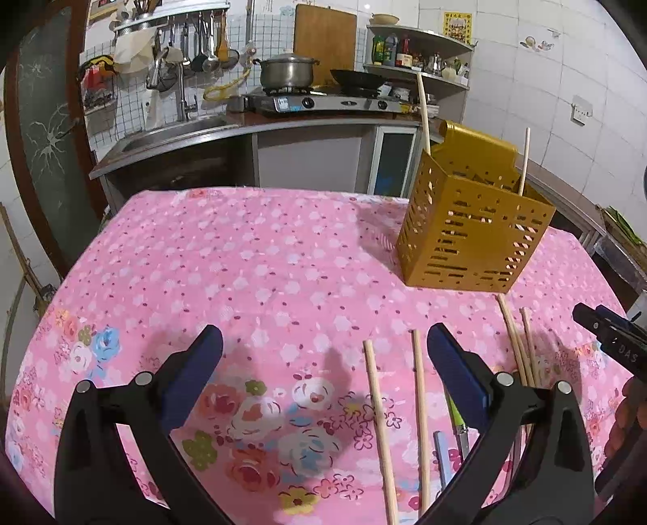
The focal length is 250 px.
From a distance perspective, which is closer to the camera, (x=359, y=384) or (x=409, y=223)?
(x=359, y=384)

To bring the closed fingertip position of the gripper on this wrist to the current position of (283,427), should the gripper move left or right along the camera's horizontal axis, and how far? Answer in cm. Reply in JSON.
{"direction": "left", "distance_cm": 2.8}

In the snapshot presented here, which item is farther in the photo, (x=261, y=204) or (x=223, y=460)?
(x=261, y=204)

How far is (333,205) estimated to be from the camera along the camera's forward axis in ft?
1.187

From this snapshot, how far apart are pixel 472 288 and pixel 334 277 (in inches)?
6.47

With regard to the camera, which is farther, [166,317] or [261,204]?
[261,204]

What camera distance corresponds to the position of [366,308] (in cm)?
23.0

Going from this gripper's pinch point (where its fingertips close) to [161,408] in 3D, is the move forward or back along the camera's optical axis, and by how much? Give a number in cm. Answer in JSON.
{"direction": "back", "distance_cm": 7.6}

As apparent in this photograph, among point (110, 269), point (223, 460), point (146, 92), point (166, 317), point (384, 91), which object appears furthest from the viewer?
point (384, 91)

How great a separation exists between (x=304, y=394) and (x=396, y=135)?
4.246ft

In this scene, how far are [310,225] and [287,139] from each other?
0.765m

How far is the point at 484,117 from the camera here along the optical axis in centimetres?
124.7

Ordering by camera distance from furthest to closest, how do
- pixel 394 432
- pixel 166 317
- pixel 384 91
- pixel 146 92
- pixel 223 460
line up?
pixel 384 91
pixel 146 92
pixel 166 317
pixel 394 432
pixel 223 460

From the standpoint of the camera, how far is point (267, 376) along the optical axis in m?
0.174

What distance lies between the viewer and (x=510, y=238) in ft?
0.676

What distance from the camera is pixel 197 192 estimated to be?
37.2cm

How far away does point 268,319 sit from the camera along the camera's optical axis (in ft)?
0.701

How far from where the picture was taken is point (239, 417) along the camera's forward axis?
14.5 centimetres

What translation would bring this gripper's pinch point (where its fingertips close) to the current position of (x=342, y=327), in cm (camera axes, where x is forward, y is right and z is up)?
(8.3, 1.7, -2.7)

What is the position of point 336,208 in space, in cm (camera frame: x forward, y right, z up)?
(35.7, 1.9, 7.0)

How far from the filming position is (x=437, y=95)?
1.459 metres

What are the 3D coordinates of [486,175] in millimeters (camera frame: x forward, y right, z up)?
(238, 193, 97)

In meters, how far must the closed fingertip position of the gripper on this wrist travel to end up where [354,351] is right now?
0.084

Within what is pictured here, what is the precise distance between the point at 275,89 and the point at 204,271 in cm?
102.3

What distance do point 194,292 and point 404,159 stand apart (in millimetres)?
1352

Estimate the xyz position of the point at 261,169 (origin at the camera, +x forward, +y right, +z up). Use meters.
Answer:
(0.951, -0.251, 0.356)

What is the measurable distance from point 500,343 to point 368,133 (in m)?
1.135
